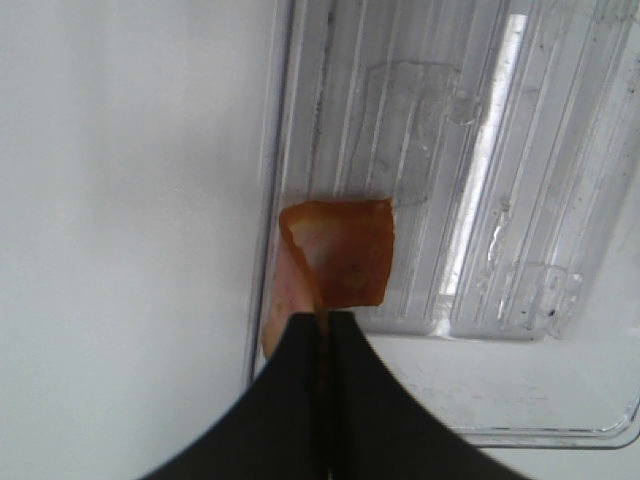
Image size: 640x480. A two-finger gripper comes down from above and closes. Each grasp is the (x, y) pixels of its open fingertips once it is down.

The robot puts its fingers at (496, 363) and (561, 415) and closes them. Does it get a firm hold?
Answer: No

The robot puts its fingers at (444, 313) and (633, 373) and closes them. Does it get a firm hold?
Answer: No

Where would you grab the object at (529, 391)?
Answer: [[469, 443], [548, 331]]

